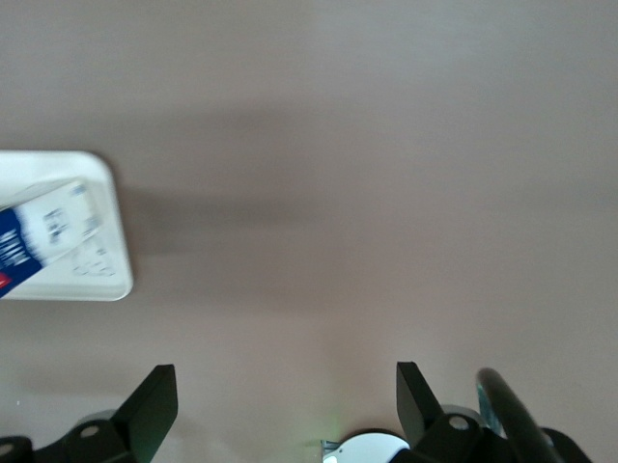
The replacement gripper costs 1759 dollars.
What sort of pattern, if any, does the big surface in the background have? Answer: None, it's plain
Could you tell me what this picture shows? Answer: A white tray-like object with a blue and white packet on it sits at the left of a plain greyish-beige surface, with black gripper parts along the bottom edge.
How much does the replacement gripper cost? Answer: The replacement gripper costs 1759 dollars.
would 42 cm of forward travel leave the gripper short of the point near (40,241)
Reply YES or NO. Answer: NO
